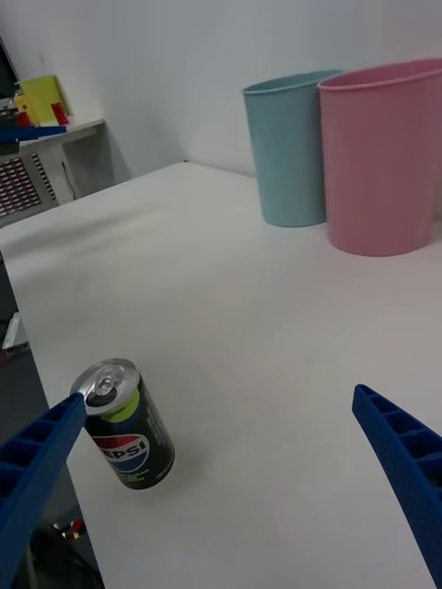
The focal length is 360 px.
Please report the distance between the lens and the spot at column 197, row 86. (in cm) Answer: 94.6 centimeters
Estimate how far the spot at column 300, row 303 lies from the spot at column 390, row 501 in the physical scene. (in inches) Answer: 9.7 inches
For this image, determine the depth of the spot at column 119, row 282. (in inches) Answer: 23.4 inches
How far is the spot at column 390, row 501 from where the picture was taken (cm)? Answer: 25.3 centimeters
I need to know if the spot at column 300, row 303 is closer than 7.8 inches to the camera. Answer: No
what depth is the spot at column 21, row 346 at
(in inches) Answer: 72.8 inches
